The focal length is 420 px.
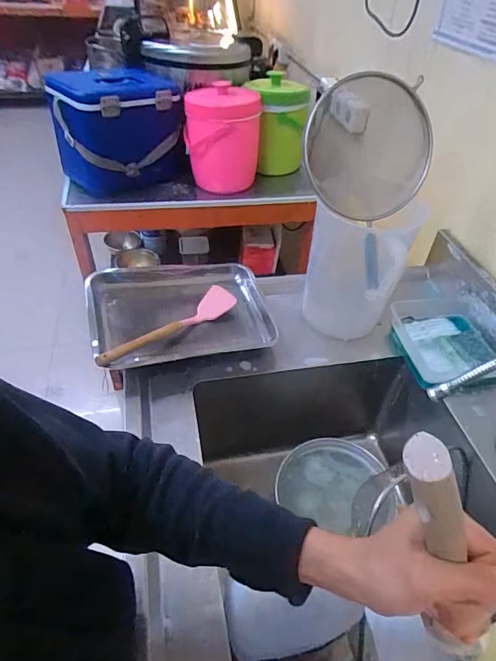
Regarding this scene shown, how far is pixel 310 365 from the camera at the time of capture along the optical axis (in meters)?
0.830

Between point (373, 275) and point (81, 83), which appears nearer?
point (373, 275)

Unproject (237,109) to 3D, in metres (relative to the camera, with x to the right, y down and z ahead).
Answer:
(-0.027, -0.569, 1.084)

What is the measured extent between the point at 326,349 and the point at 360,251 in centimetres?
21.5

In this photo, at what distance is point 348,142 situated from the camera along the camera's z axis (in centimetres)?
138.3

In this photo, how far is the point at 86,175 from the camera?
1.146 m

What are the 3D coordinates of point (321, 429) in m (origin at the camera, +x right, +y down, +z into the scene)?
(0.178, 0.241, 1.026)

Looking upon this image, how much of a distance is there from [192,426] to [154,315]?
0.816 ft

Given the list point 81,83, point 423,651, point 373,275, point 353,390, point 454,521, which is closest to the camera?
point 454,521

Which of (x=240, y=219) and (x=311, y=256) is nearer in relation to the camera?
(x=311, y=256)

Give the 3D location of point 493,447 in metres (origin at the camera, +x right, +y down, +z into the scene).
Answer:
(0.418, 0.200, 0.717)

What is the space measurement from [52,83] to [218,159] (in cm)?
45.7

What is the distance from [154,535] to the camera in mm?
356

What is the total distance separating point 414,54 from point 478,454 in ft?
2.916

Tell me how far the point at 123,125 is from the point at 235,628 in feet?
3.593

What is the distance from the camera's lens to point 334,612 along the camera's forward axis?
0.566m

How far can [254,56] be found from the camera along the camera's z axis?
49.85 inches

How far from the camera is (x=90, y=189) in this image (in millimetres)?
1187

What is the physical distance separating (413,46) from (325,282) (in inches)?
23.75

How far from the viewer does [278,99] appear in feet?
4.087

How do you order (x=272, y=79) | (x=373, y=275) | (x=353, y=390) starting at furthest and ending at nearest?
1. (x=272, y=79)
2. (x=353, y=390)
3. (x=373, y=275)

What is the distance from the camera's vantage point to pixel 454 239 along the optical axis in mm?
946
